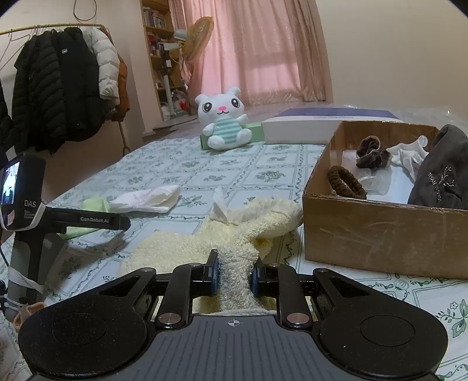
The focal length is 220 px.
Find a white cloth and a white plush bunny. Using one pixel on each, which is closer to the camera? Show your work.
White cloth: pixel (158, 200), depth ≈ 30.0 cm
White plush bunny: pixel (221, 114), depth ≈ 52.4 cm
Comparison: 30.0 < 52.4
Answer: white cloth
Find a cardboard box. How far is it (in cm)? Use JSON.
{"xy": [385, 237], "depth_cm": 13.2}
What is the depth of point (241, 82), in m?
1.918
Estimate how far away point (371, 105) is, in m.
1.040
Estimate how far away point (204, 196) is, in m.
0.328
